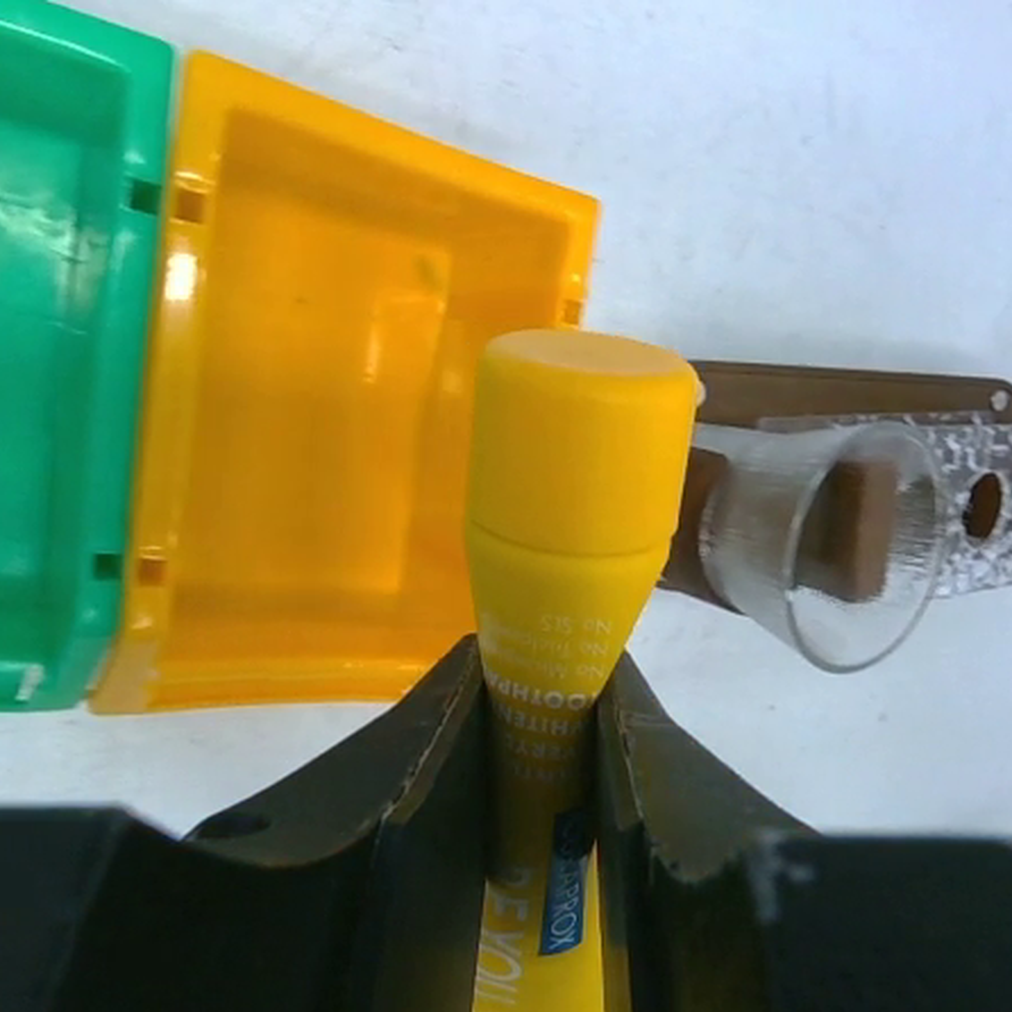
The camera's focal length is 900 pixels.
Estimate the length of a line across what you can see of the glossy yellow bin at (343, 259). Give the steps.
True size ≈ 17.2 cm
Opposite edges: (308, 698), (393, 126)
Size in the image = √((393 - 308)² + (698 - 126)²) = 578 px
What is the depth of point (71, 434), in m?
0.239
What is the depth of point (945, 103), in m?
0.455
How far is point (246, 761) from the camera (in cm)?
33.0
